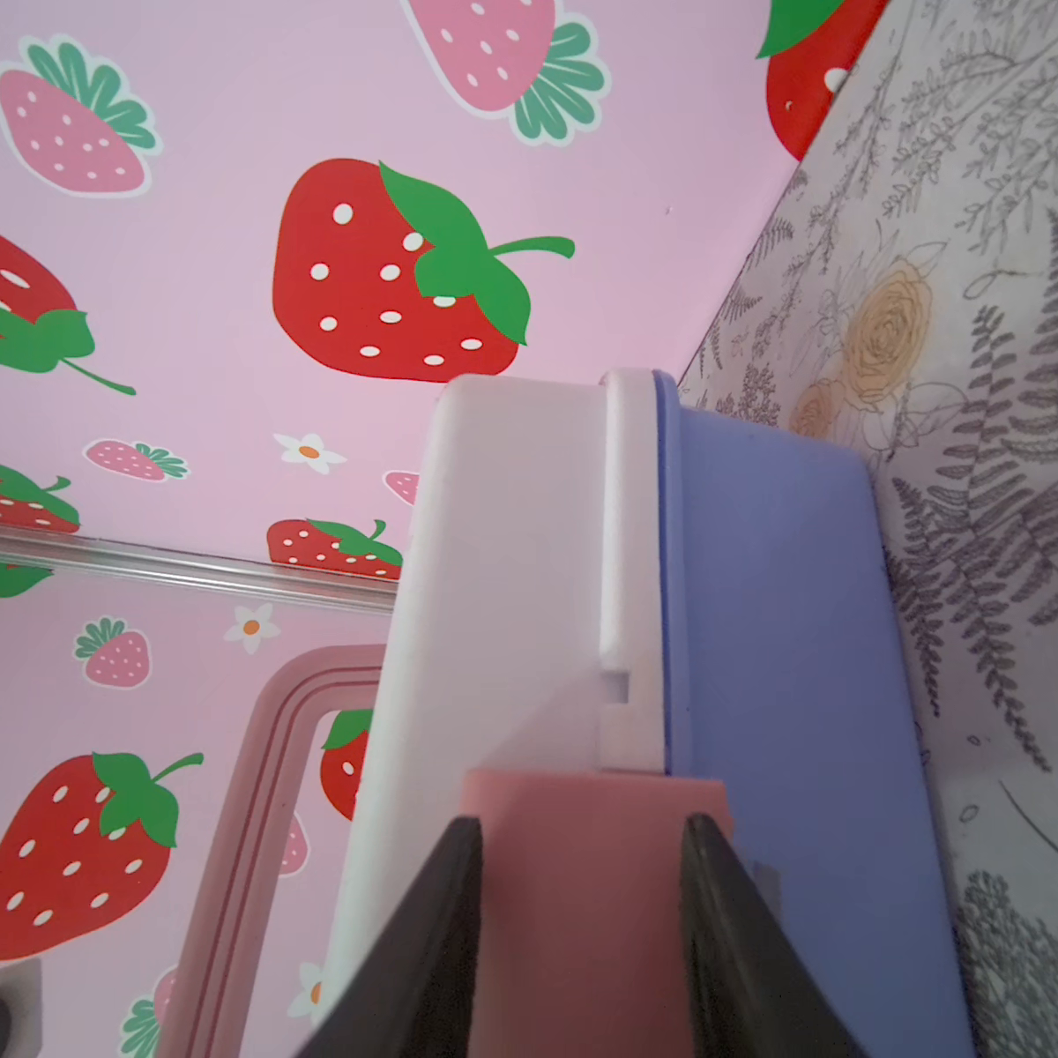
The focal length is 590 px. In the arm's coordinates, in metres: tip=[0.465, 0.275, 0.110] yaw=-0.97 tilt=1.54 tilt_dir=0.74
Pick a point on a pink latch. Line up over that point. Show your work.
Pink latch: pixel (589, 805)
Going straight down, the gripper lands at: (575, 852)
Gap right in the picture ≈ 0.002 m
Gap up in the picture ≈ 0.006 m
Picture right, in the arm's axes = (cos(yaw), sin(yaw)) = (cos(-0.97), sin(-0.97)) = (0.565, -0.825)
Picture up, in the arm's axes = (-sin(yaw), cos(yaw)) = (0.825, 0.565)
Move = gap right × picture right + gap up × picture up = 0.002 × (0.565, -0.825) + 0.006 × (0.825, 0.565) = (0.006, 0.002) m
Goal = tip + move = (0.465, 0.275) + (0.006, 0.002) = (0.471, 0.277) m
Distance to move = √(0.006² + 0.002²) = 0.006 m
Lined up already (within 0.02 m)? 0.006 < 0.02, so yes
